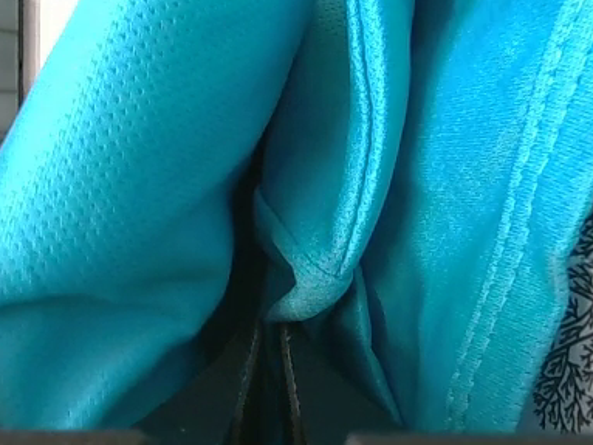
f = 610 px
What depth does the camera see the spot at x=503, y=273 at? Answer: Approx. 9.0 cm
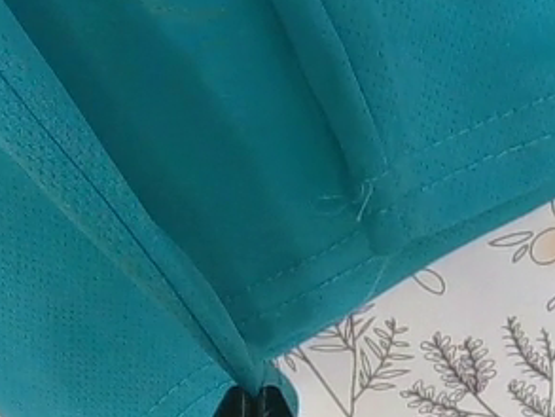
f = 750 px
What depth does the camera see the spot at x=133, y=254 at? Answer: Approx. 14.0 cm
